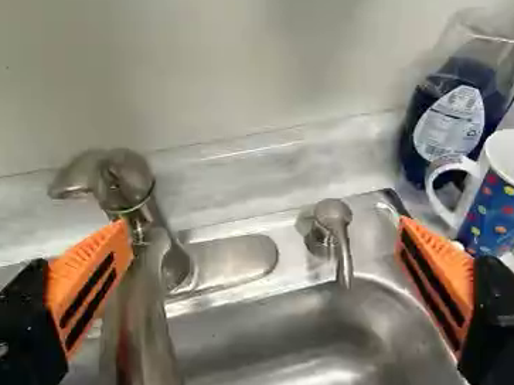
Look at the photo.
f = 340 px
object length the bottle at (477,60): 8.1 inches.
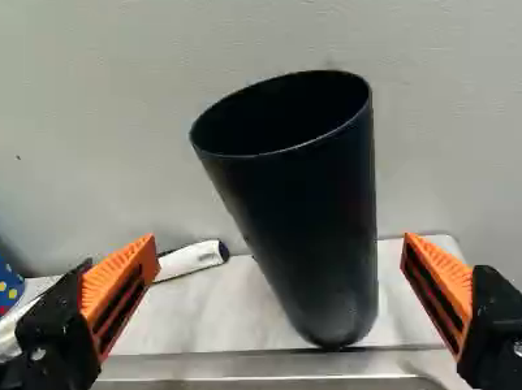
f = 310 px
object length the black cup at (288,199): 6.0 inches.
